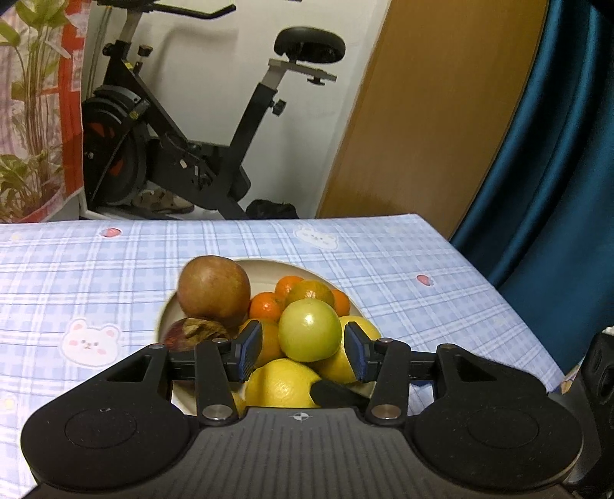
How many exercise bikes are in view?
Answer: There is one exercise bike.
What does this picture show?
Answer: A black gripper reaches toward a bowl of mixed fruit on a checkered tablecloth, with an exercise bike in the background.
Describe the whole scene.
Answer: A table covered with a pale blue and white checkered cloth holds a light-colored bowl full of fruit, with black gripper parts in the foreground. Behind the table are a black exercise bike, a brown wooden panel and a blue curtain. A panel with a plant picture and red edging stands on the left.
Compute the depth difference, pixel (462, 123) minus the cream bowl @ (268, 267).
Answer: Something like 0.142 metres.
